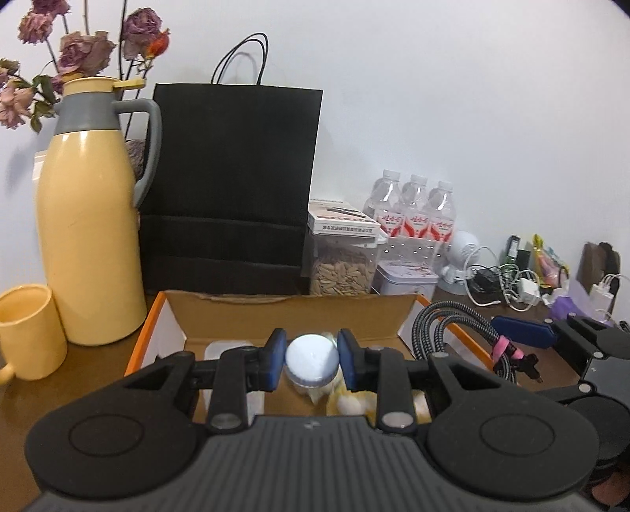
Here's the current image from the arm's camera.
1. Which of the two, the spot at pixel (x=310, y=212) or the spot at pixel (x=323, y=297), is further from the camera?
I'd go with the spot at pixel (x=310, y=212).
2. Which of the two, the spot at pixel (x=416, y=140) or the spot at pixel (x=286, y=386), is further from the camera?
I'd go with the spot at pixel (x=416, y=140).
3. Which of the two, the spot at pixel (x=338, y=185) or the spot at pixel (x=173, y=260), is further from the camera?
I'd go with the spot at pixel (x=338, y=185).
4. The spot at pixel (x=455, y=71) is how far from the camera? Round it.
Depth: 19 inches.
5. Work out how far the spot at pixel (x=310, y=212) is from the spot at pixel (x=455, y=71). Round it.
Just about 18 inches.
